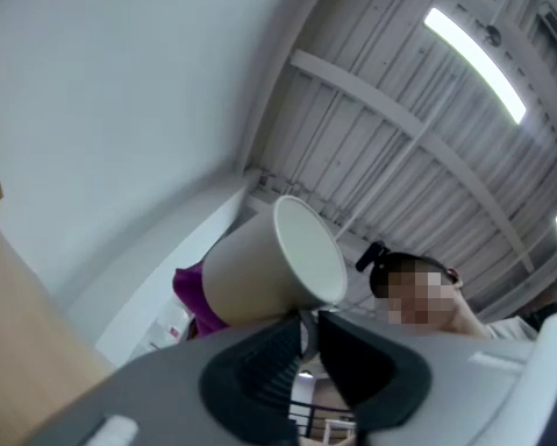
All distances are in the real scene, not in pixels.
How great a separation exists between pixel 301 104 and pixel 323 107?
22.2 cm

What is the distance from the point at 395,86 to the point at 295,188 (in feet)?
4.955

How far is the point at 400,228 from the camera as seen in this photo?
75.69 inches

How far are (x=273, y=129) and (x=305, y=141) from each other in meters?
0.363

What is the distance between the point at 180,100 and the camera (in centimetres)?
73.0

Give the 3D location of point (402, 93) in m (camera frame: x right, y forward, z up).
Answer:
(1.123, 1.181, 1.229)

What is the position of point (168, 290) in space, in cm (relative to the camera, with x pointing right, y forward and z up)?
(-77.6, 108.8, -46.0)

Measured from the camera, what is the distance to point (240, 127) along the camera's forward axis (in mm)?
1429

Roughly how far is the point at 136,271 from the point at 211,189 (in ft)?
2.919

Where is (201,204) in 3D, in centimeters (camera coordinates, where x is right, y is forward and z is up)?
(-59.4, 131.6, 14.5)

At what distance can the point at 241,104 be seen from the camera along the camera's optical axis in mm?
1226

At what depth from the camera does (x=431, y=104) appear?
43.77 inches

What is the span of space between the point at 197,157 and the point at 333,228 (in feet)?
5.421

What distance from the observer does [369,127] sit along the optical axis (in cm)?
147.0

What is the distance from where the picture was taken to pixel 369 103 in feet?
3.790

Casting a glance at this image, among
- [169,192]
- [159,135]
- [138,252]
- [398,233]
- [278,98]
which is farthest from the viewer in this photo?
[398,233]

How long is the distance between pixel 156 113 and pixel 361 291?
3.339m

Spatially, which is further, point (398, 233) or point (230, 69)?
point (398, 233)

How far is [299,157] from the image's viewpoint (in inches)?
73.61

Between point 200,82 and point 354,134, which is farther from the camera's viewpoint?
point 354,134

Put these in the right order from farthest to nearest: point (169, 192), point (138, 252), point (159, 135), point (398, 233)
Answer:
1. point (398, 233)
2. point (169, 192)
3. point (138, 252)
4. point (159, 135)

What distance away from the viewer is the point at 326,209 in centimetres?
212.0

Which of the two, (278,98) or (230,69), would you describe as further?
(278,98)
